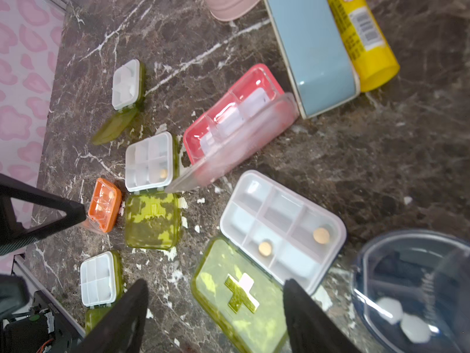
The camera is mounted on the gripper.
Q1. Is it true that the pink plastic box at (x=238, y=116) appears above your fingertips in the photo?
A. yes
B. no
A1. A

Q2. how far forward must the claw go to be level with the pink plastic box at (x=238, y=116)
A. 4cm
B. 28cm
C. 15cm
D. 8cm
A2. C

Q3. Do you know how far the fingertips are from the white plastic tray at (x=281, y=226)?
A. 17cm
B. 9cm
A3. B

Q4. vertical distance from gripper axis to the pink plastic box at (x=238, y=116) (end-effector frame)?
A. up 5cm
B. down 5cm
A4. A

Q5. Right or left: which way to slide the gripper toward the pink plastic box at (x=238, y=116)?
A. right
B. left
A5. A

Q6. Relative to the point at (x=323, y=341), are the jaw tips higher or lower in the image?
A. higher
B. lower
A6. A

